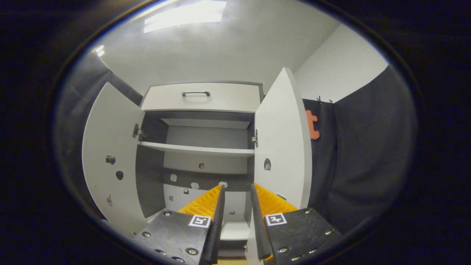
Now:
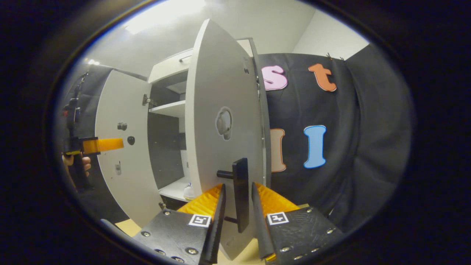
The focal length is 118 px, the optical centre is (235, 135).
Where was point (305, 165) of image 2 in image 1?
hidden
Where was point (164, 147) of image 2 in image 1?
[149, 181]
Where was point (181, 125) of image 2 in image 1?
[165, 159]
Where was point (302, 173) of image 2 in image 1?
hidden
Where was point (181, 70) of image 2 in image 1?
[182, 108]
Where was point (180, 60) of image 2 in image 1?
[183, 94]
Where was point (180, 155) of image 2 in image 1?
[163, 188]
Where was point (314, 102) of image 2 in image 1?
hidden
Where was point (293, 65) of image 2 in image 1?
hidden
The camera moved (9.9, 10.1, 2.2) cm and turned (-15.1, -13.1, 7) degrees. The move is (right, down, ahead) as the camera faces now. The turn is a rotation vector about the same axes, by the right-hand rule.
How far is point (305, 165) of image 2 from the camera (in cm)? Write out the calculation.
In image 1: hidden, so can't triangulate
Depth by eye ~ 63.2 cm
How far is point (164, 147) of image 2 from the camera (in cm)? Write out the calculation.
In image 1: (149, 181)
Lens distortion: too large to triangulate
Depth by eye ~ 56.3 cm
